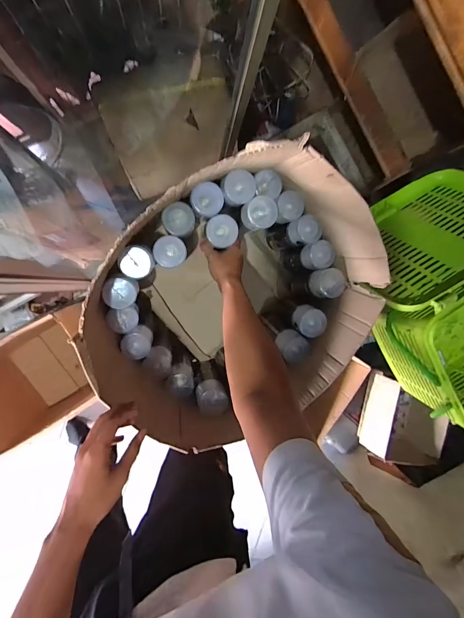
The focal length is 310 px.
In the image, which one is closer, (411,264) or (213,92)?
(411,264)

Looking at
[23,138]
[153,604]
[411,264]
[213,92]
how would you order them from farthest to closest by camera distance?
[23,138], [213,92], [411,264], [153,604]

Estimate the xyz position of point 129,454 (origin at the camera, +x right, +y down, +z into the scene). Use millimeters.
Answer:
(-139, 196, 435)

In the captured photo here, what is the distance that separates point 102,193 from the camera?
1.196 m

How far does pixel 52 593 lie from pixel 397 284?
716mm

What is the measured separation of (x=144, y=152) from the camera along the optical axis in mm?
854

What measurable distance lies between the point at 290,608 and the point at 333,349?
472 millimetres

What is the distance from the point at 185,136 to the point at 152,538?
3.023ft

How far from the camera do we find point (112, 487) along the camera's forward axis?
40.5cm

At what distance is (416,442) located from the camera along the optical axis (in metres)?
1.224

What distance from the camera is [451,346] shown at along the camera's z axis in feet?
2.822

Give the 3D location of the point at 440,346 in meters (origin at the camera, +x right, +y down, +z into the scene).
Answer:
(0.583, 0.102, 0.872)

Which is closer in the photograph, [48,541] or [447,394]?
[48,541]

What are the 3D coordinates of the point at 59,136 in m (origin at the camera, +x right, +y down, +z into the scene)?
(-0.576, -0.578, 1.048)

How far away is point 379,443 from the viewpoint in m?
1.127

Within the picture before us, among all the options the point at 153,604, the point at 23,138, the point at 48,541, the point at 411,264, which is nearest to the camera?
the point at 48,541

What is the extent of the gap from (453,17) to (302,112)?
2.002 ft

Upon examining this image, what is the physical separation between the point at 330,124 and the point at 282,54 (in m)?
0.355

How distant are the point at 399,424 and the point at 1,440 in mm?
1399

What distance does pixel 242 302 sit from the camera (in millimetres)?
534

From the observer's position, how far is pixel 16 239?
0.666 metres

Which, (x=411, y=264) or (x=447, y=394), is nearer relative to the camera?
(x=447, y=394)

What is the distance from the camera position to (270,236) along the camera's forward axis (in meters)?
0.792
